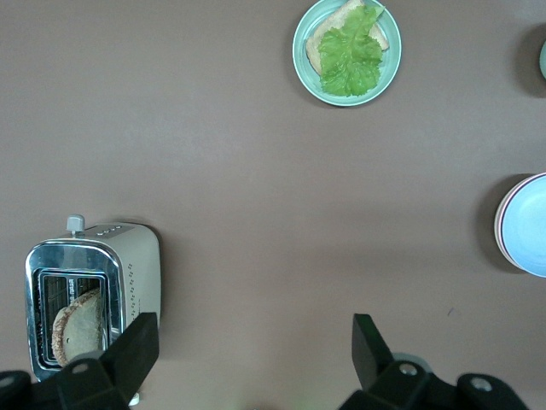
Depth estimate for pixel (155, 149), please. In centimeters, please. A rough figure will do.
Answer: 65 centimeters
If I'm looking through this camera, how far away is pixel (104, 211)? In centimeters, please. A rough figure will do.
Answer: 67 centimeters
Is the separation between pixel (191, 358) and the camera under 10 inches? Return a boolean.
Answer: False
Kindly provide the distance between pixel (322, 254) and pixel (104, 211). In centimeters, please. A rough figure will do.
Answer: 45 centimeters
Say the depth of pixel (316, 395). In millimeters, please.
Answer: 710 millimeters
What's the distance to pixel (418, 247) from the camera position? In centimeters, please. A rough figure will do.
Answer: 67 centimeters
